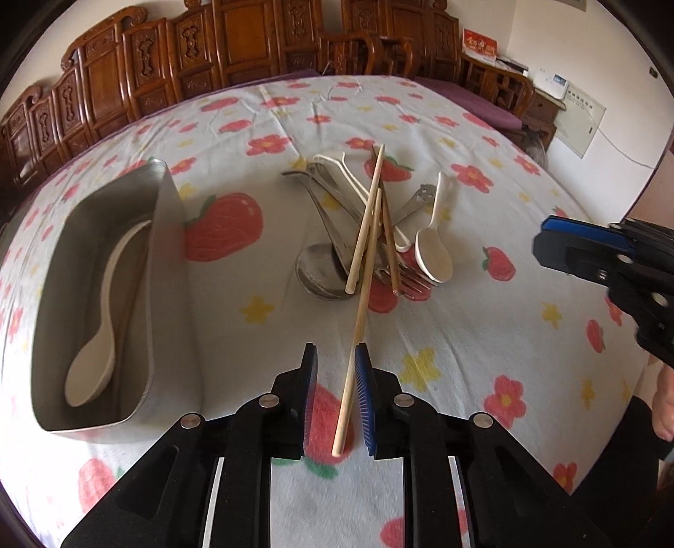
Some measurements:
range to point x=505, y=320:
157 millimeters
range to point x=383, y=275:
172 millimeters
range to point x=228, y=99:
389 millimeters
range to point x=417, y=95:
427 millimeters
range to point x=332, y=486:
104 millimeters
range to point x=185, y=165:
250 millimeters
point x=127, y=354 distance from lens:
133 millimeters
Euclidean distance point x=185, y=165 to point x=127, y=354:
230 millimeters
